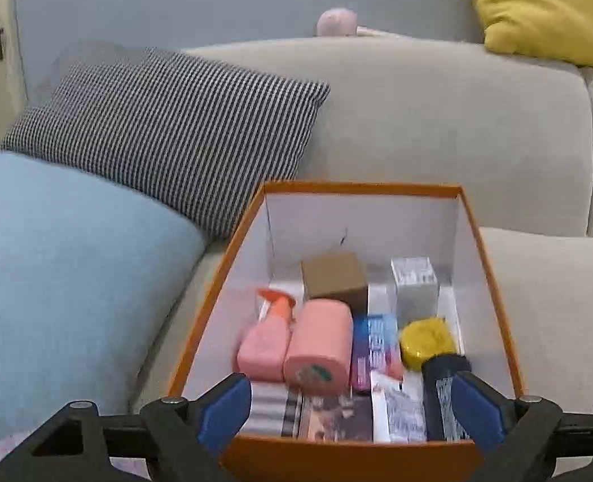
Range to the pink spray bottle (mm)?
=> Close to 368 mm.
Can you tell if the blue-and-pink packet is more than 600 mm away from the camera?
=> Nope
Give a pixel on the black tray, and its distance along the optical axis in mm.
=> I can't tell, because I don't see any black tray.
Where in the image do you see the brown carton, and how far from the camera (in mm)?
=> (335, 275), 425 mm
